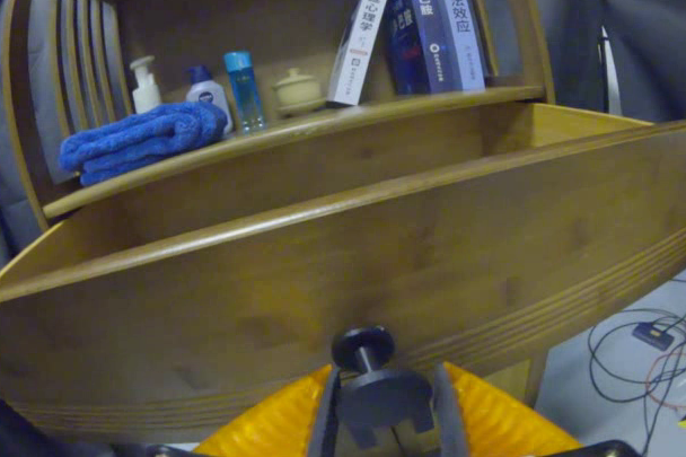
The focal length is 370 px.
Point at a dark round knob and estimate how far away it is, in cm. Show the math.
Pixel: (362, 349)
Edge pixels: (331, 354), (394, 346)
Apparent span = sqrt((394 - 331)^2 + (354 - 346)^2) = 64 px
True span ≈ 2.5 cm
Distance from the camera = focal length * true span / apparent span = 370 * 2.5 / 64 = 14.5 cm
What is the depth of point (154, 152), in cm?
30.8
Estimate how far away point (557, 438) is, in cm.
8.0
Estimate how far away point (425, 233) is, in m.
0.130
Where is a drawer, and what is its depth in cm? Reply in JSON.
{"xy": [467, 225], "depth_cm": 13.4}
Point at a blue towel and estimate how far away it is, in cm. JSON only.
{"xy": [106, 151], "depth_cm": 28.4}
